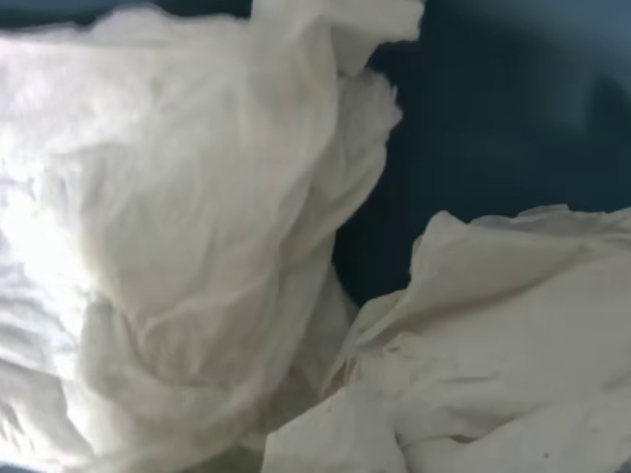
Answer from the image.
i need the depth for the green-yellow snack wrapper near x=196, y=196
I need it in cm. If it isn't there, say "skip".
skip
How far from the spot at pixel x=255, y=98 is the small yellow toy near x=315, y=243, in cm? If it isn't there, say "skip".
skip
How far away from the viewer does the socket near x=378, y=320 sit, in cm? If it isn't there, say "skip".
skip
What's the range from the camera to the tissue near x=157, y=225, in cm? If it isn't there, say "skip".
10.0
